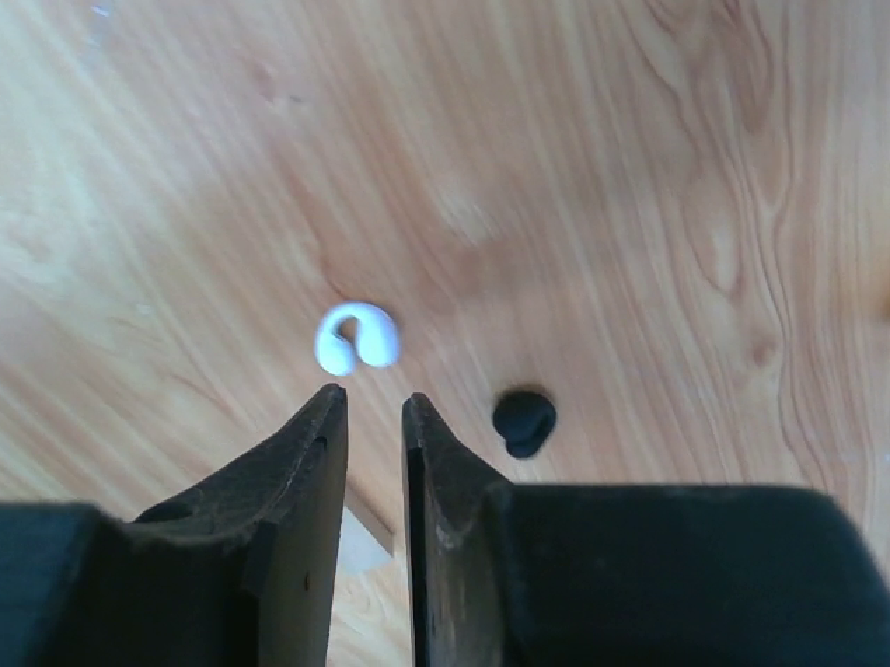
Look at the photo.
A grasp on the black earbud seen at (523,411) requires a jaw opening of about 2.2cm.
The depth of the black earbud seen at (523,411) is 21.0cm.
